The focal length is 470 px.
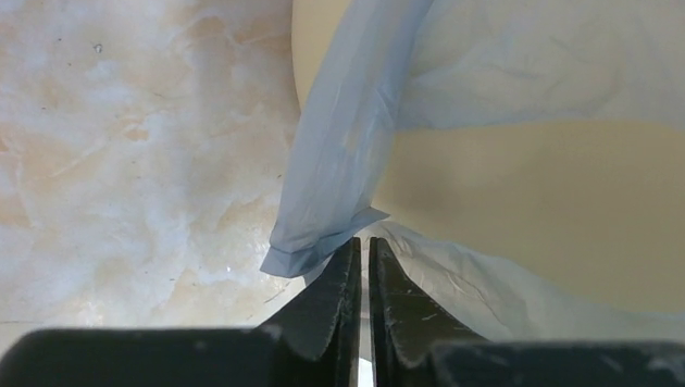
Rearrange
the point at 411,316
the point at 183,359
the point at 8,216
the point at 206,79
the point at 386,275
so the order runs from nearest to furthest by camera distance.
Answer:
the point at 183,359, the point at 411,316, the point at 386,275, the point at 8,216, the point at 206,79

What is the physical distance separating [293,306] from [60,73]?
0.114 meters

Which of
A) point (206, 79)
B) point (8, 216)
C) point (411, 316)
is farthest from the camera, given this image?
point (206, 79)

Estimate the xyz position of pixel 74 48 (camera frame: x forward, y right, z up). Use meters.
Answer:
(0.150, -0.084, 0.046)

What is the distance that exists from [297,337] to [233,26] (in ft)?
0.444

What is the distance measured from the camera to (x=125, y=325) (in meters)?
0.172

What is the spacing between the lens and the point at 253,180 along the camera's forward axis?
7.48 inches

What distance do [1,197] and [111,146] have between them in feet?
0.113

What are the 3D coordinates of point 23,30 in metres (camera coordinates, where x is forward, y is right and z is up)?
(0.143, -0.095, 0.049)

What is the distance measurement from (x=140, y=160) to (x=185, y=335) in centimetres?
14.5

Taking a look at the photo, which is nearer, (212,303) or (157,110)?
(157,110)

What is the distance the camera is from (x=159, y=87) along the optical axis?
0.544 ft

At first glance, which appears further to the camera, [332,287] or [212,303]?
[212,303]

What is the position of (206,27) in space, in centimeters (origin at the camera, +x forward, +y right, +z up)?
(17.1, -4.9, 6.0)

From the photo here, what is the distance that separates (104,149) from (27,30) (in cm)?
4.1

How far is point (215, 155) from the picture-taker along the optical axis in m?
0.180

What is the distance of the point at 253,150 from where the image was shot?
0.188 meters

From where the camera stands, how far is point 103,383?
0.033m

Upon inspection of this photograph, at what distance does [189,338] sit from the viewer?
0.035m

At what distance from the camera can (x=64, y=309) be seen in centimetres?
16.1

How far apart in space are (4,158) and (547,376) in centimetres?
16.4

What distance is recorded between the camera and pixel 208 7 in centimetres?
17.0

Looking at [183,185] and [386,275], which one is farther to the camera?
[183,185]
